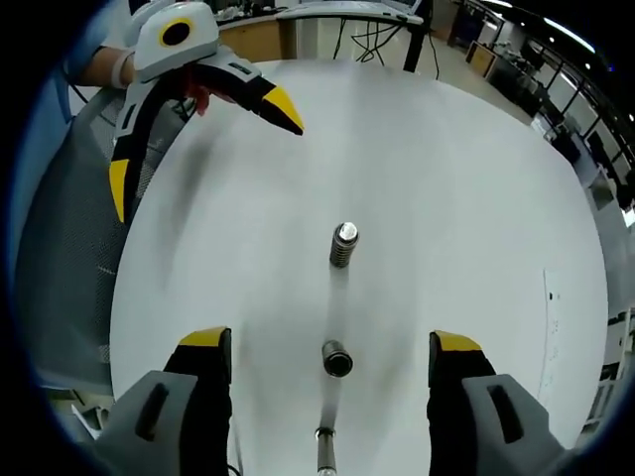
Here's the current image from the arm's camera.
Q1. Range to point (303, 138) (centimeters)?
A1. Approx. 22.6 cm

Q2. Tell me the distance between point (243, 251) and point (342, 144). Answer in centimeters.
A2. Approx. 16.0 cm

Q3. Length of the straight line joining point (303, 138) and point (238, 235) (centimeters)?
A3. Approx. 13.6 cm

Q4. Report the depth value at point (491, 261). Answer in centimeters.
A4. Approx. 17.8 cm

